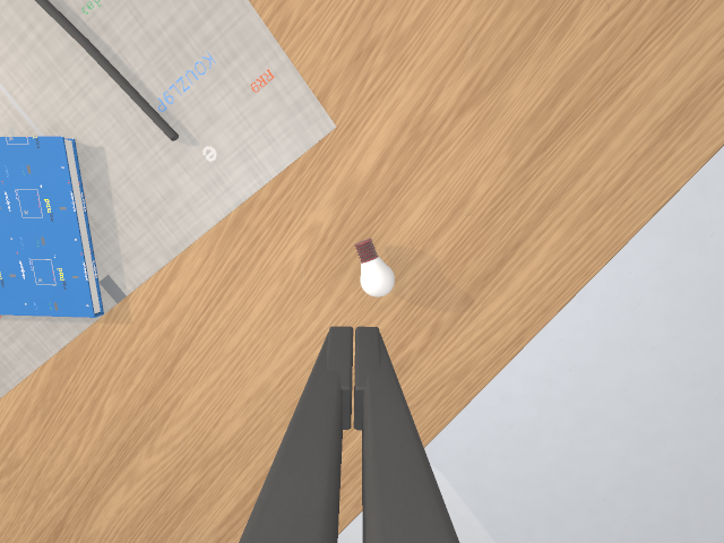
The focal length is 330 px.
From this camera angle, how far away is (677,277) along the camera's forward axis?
0.925 metres

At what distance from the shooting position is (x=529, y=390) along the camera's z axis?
1026 millimetres

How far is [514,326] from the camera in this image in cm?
25.5

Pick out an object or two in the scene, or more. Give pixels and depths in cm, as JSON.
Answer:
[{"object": "bulb", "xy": [373, 270], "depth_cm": 23.1}]

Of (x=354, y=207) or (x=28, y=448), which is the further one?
(x=28, y=448)

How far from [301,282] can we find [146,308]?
0.132m

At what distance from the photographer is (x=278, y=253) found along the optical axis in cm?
25.6

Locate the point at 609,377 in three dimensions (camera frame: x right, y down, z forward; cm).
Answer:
(74.0, 31.7, 99.9)

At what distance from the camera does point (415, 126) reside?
23.0 cm

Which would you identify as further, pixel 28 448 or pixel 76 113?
pixel 28 448

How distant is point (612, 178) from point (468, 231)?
10.1cm

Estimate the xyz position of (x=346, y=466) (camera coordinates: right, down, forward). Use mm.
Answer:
(-13, 171, 292)

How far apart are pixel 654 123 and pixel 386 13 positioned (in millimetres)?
190

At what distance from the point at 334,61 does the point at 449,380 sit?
0.250m

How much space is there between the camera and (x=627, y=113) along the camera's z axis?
220 millimetres

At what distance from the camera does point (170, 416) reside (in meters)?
0.294

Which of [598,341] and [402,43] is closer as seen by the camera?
[402,43]

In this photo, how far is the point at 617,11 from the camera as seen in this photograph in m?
0.208
